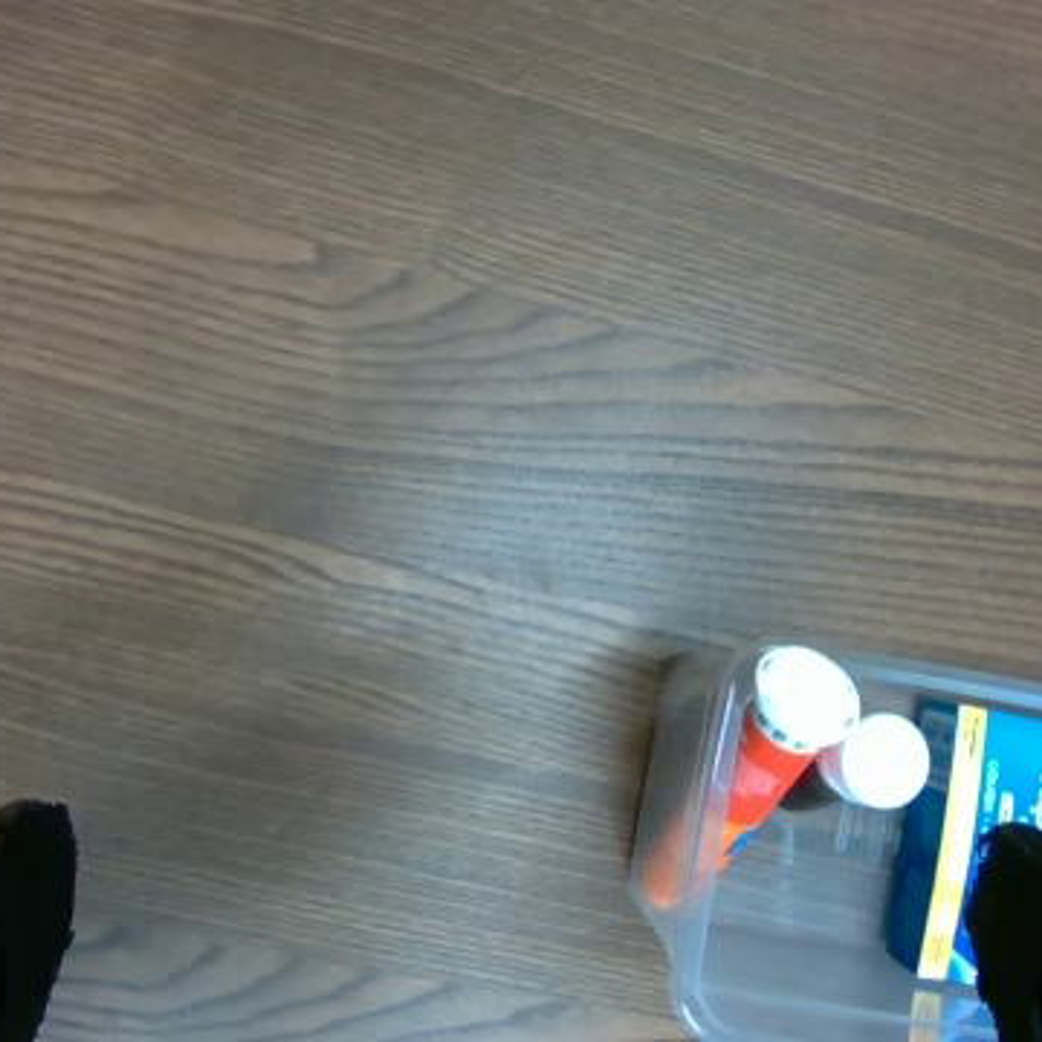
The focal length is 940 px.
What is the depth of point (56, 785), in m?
0.36
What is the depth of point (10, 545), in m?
0.36
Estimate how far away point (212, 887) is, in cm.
36.9
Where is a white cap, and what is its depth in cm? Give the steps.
Position in the image: (872, 768)
Edge pixels: (844, 797), (919, 729)
Span in the image = √((919 − 844)² + (797 − 729)²) = 101 px
True span ≈ 3.3 cm
Depth = focal length × true span / span in the image = 940 × 3.3 / 101 = 30.7 cm
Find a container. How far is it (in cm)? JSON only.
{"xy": [782, 968], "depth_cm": 40.0}
